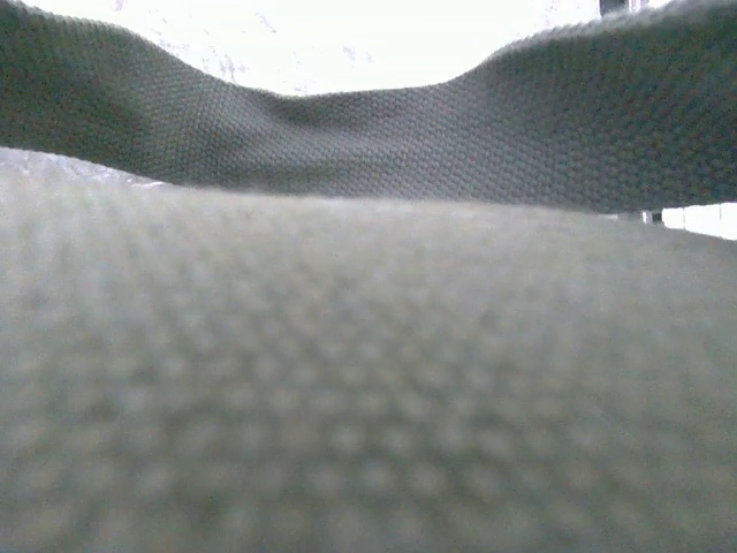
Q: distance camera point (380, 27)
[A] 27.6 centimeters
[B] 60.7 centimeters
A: A
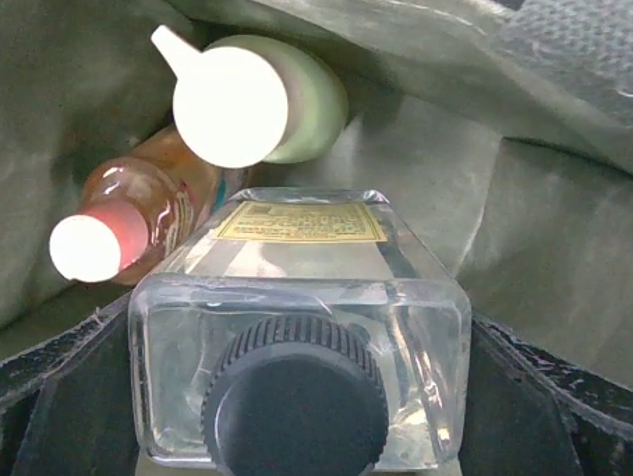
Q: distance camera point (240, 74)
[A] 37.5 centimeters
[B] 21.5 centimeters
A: B
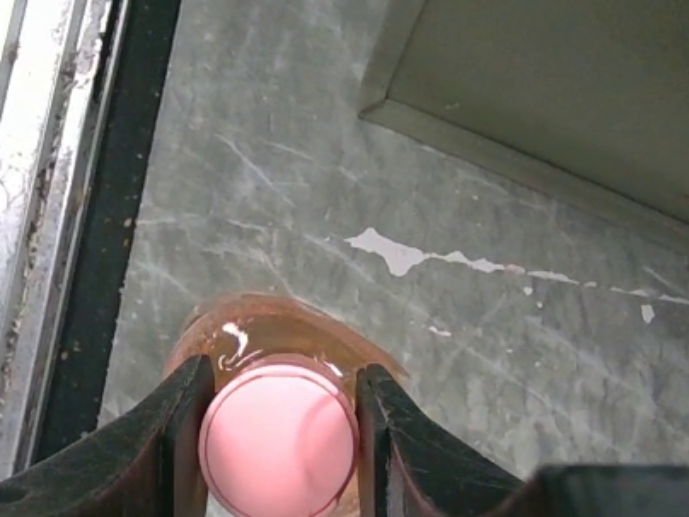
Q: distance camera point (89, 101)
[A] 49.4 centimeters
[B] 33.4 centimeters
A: B
